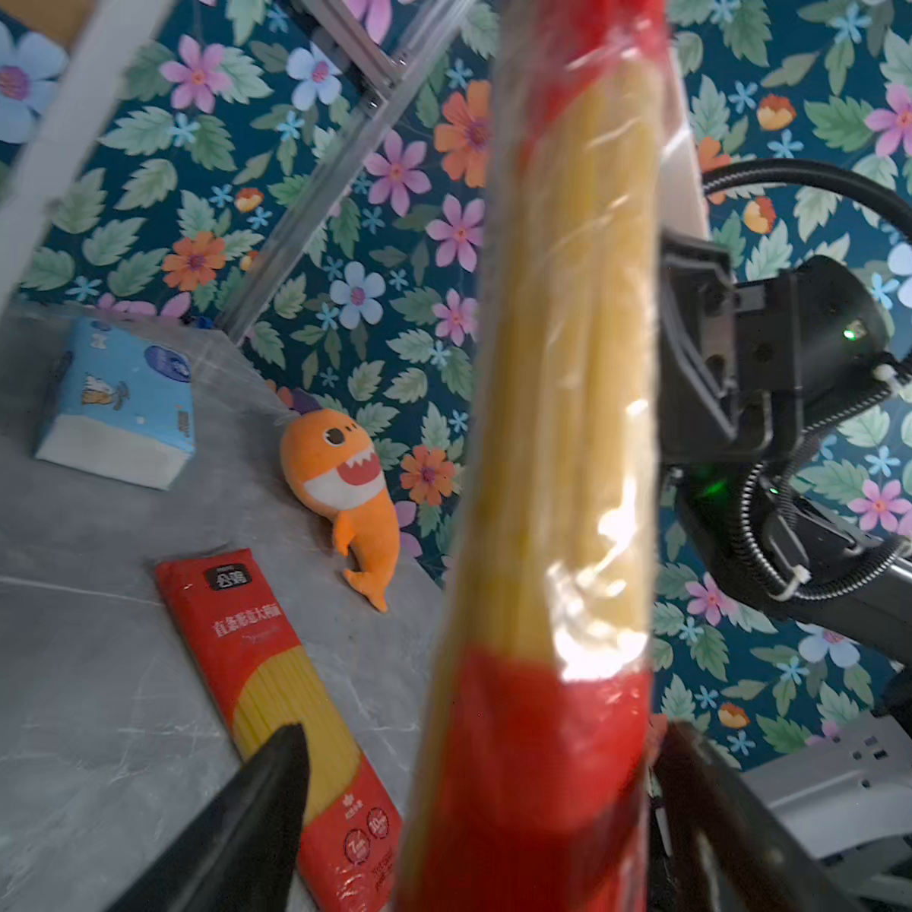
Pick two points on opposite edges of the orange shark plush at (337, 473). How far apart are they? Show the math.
Physical span ≈ 19.6 cm
Edges: (302, 416), (395, 568)
Apparent span = √((395 - 302)² + (568 - 416)²) = 178 px
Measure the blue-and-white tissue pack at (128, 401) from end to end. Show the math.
Physical span ≈ 13.4 cm
Edges: (108, 476), (145, 340)
Apparent span = √((145 - 108)² + (476 - 340)²) = 141 px
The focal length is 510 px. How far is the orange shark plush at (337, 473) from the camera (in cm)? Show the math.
Depth = focal length × physical span / apparent span = 510 × 19.6 / 178 = 56.2 cm
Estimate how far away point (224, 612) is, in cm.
40.2
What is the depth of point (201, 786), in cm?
33.8
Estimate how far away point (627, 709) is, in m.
0.07
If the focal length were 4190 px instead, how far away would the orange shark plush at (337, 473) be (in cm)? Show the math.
Depth = focal length × physical span / apparent span = 4190 × 19.6 / 178 = 461.4 cm
